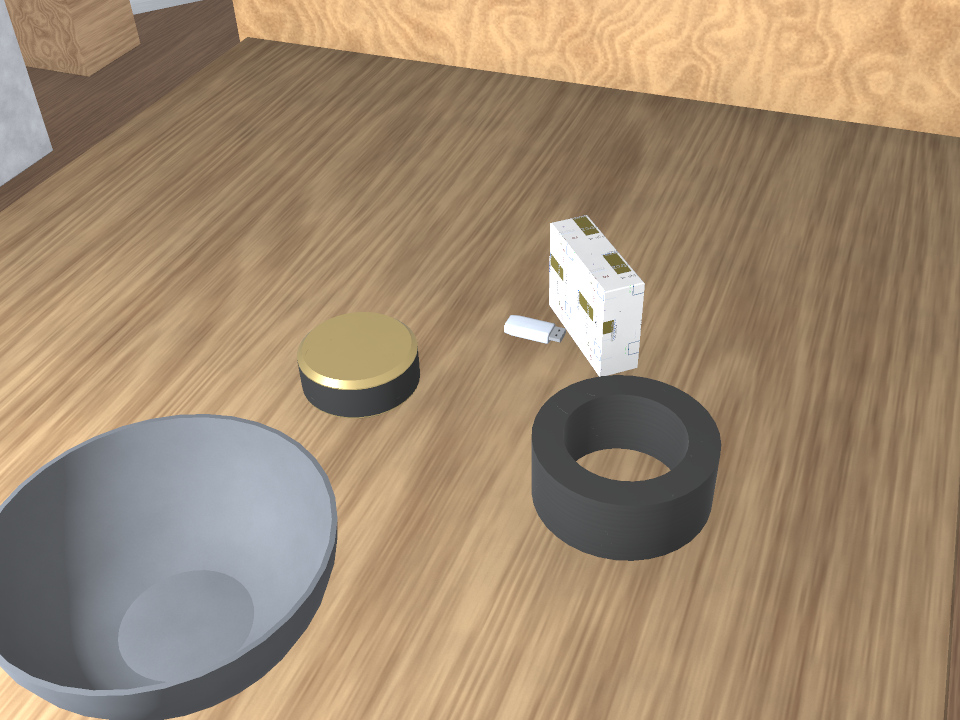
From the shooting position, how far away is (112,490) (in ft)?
2.004

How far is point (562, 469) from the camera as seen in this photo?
1.996 feet

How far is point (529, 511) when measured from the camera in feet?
2.125

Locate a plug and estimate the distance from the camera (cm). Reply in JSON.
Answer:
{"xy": [533, 329], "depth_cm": 77.5}

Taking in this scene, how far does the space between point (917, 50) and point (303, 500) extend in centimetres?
73.6

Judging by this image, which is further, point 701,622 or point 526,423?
point 526,423

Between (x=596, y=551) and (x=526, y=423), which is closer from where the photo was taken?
(x=596, y=551)

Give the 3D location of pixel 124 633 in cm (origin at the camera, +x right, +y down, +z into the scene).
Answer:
(-20.0, 15.4, 58.1)

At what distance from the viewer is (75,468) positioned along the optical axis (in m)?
0.594

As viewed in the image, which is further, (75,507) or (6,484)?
(6,484)

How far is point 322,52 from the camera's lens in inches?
47.57

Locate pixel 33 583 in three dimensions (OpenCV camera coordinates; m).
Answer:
(-0.246, 0.123, 0.568)

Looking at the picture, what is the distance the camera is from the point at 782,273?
2.748 feet

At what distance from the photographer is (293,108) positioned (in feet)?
3.598

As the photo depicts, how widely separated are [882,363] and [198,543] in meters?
0.489

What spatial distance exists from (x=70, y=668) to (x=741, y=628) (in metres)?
0.365

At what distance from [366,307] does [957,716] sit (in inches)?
40.77

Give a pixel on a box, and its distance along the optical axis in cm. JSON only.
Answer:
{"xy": [595, 295], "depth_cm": 71.3}

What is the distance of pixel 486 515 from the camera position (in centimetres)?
64.6
